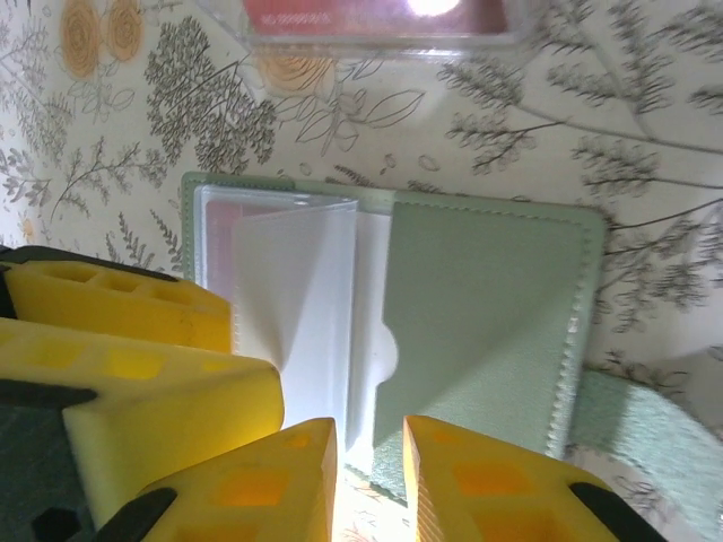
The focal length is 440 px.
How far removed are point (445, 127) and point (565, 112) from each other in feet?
0.105

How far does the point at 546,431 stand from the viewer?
117 mm

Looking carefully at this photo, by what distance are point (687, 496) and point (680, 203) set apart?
0.072 metres

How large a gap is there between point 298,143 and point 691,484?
0.495ft

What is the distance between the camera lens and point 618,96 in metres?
0.103

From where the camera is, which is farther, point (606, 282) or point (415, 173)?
point (415, 173)

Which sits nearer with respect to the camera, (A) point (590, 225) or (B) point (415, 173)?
(A) point (590, 225)

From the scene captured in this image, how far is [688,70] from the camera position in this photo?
9.5 centimetres

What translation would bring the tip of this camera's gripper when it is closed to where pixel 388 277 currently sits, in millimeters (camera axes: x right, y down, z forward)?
(6, -34, 44)

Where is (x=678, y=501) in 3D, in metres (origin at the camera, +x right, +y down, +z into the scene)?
(0.078, 0.058, 0.109)

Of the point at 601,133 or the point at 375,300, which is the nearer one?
the point at 601,133

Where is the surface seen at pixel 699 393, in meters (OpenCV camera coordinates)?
(0.079, 0.029, 0.103)

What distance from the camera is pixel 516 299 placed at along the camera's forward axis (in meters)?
0.116

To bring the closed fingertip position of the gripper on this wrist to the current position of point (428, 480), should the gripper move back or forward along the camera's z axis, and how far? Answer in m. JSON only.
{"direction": "back", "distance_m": 0.029}

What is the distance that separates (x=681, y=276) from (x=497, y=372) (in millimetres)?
50

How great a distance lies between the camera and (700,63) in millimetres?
94

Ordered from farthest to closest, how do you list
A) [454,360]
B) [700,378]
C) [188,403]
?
[454,360] → [700,378] → [188,403]

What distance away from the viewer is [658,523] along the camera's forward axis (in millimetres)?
112

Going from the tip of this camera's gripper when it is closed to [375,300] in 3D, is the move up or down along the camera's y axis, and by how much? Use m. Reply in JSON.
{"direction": "up", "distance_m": 0.026}

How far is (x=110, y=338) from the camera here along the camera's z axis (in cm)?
8.1

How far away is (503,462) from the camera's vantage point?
0.070 metres

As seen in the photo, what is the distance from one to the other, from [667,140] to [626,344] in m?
0.050

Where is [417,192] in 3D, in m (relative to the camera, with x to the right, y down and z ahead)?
(0.016, -0.023, 0.132)

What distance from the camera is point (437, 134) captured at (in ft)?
0.421

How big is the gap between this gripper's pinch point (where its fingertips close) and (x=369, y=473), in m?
0.075

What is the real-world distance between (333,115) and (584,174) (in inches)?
3.16

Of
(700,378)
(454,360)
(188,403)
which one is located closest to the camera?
(188,403)
